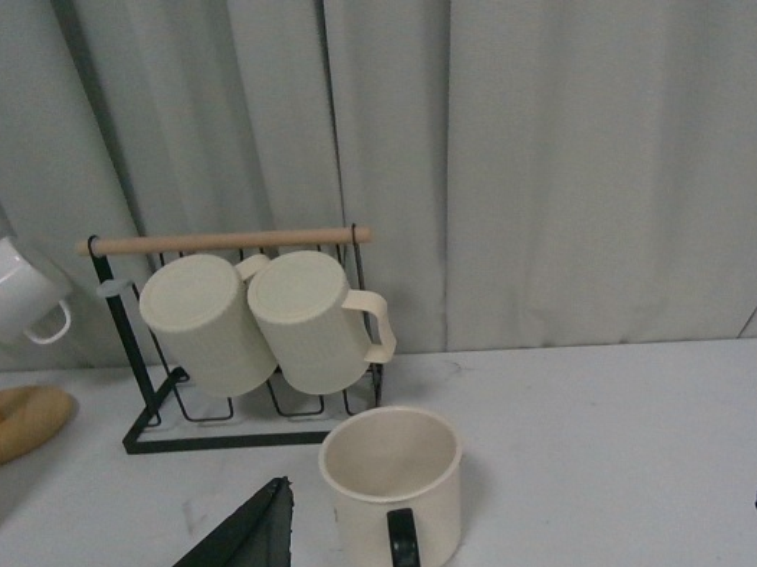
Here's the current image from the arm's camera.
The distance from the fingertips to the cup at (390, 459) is 0.349 m.
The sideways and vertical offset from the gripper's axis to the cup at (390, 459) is 0.060 m to the left and 0.221 m down.
